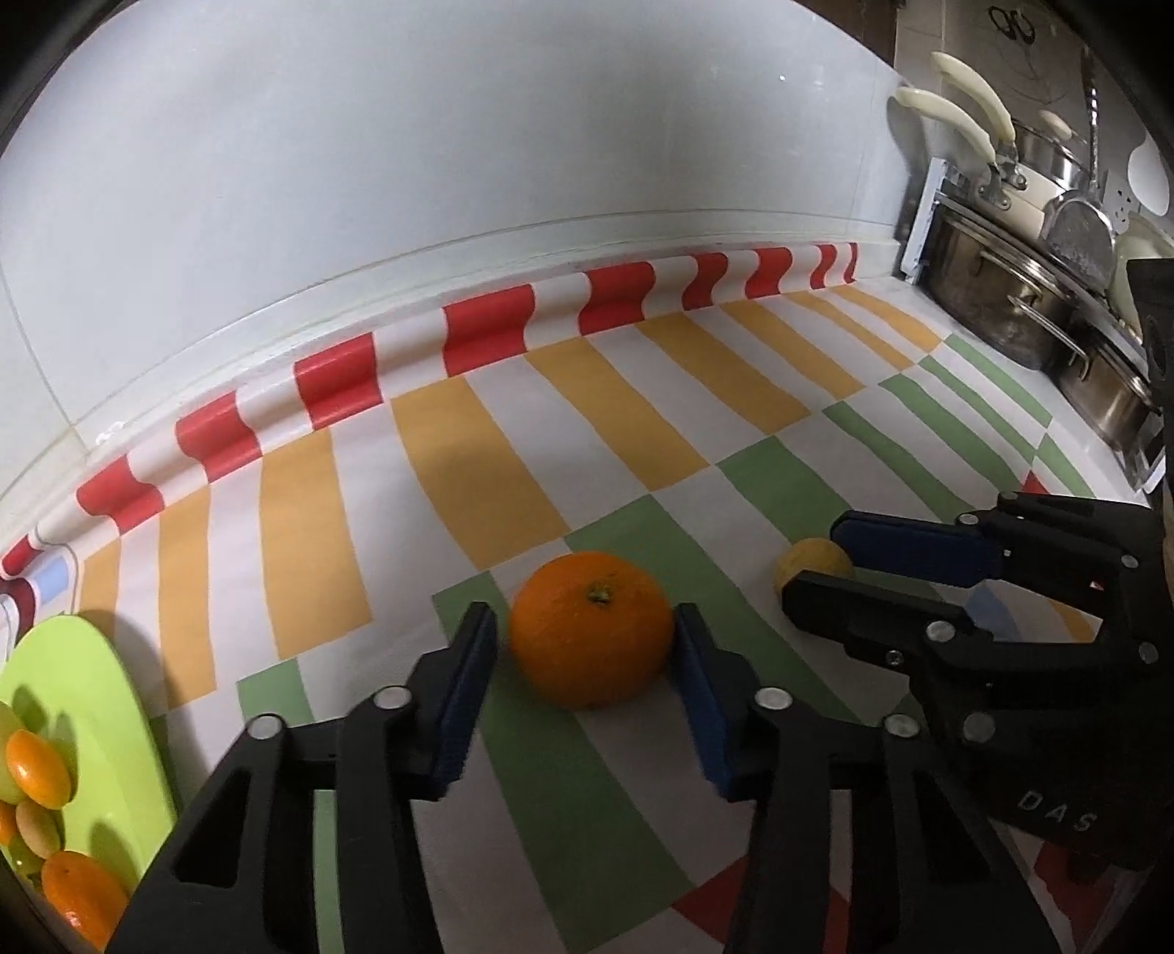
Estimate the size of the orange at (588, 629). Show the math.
Actual size: about 4.0 cm
Edges: (513, 655), (669, 603)
Apparent size = sqrt((669 - 513)^2 + (655 - 603)^2) = 164 px
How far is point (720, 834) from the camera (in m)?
0.090
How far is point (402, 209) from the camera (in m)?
0.160
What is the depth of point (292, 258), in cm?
14.6
